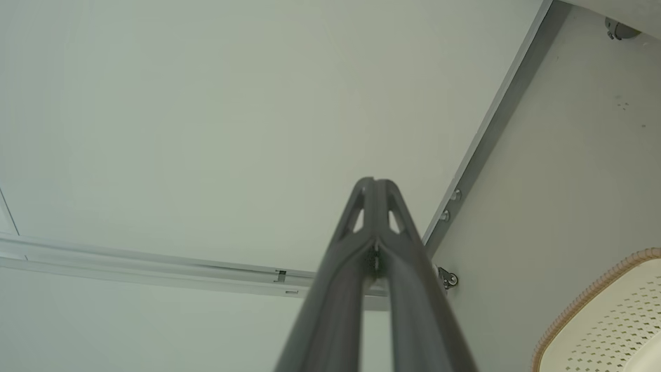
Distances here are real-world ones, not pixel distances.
**The spot at pixel <189, 337> to the spot at pixel <483, 158>, how far?**
89.1 cm.

**Please tell me whether the spot at pixel <503, 67> or the spot at pixel <623, 27> is farther from the camera.**
The spot at pixel <503, 67>.

**What distance separates the spot at pixel <416, 137> from the camera?**
84.1 cm.

**What's the depth of the spot at pixel <445, 164> in this frame?**
89.0 cm.

**Camera distance of the spot at pixel <483, 158>?**
91.3 cm.

**Give the depth of the spot at pixel <189, 337> relative to the camera.**
90.9 cm.

